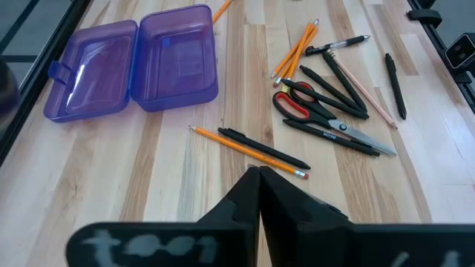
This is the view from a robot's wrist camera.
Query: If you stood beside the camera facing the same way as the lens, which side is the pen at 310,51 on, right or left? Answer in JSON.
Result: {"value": "right"}
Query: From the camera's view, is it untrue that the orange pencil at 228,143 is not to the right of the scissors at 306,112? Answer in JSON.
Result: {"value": "no"}
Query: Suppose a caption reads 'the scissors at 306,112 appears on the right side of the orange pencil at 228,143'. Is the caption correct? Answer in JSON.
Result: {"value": "yes"}
